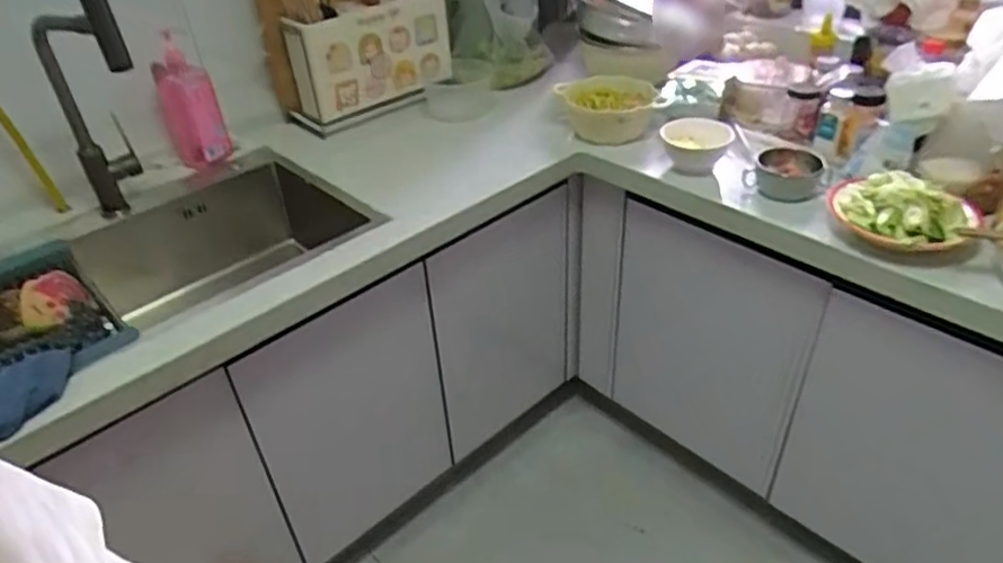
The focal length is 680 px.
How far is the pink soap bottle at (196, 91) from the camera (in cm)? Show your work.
Opposite edges: (165, 29), (210, 166)
Real size ~ 26.9 cm
Size in pixels = sqrt((210 - 165)**2 + (166 - 29)**2) = 144 px
Depth = focal length * real size / size in pixels = 680 * 26.9 / 144 = 127.0 cm
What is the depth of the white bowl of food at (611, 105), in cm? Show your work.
Opposite edges: (558, 102), (670, 102)
Real size ~ 23.5 cm
Size in pixels = 670 - 558 = 112 px
Depth = focal length * real size / size in pixels = 680 * 23.5 / 112 = 142.7 cm
